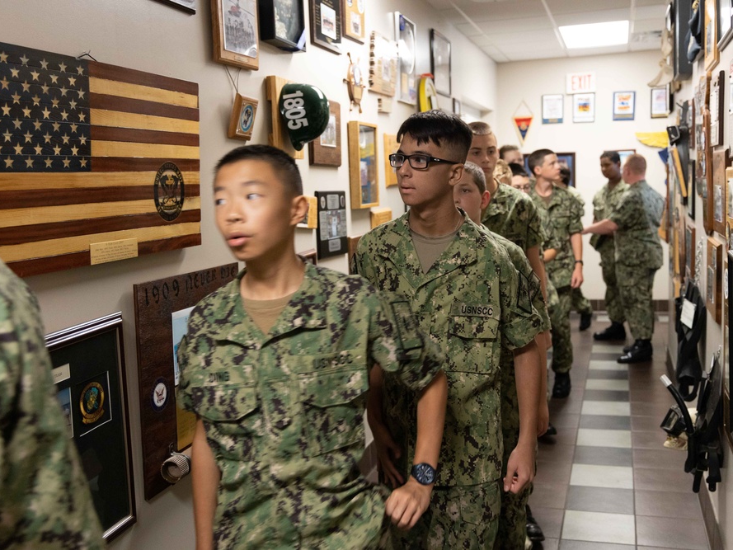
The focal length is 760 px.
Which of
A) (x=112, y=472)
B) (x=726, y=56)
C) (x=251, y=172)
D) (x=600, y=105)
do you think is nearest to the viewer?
(x=251, y=172)

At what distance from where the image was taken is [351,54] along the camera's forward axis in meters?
3.68

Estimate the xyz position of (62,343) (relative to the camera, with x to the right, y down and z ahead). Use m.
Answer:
(-0.68, 0.15, 1.73)

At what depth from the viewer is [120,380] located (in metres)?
1.98

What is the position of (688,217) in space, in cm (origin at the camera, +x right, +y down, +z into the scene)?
(188, -34, 446)

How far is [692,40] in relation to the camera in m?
3.78

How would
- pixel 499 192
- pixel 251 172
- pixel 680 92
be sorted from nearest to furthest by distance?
pixel 251 172 → pixel 499 192 → pixel 680 92

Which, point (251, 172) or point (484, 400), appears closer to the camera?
point (251, 172)

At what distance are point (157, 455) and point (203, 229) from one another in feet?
2.30

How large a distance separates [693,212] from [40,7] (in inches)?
136

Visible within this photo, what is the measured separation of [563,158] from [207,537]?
811 cm

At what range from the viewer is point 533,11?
612cm

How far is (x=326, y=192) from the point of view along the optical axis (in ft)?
11.3

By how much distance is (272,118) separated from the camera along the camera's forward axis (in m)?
2.84

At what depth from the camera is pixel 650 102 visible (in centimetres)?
855

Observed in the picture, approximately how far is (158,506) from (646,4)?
553cm

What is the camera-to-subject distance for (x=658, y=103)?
8.50 meters

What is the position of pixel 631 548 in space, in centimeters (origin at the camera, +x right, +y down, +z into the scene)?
(106, 110, 306)

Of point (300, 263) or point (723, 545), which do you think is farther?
point (723, 545)

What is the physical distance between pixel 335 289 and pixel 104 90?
85cm

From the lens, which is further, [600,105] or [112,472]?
[600,105]

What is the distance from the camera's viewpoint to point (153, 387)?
2.13 metres

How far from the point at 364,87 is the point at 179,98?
184 centimetres
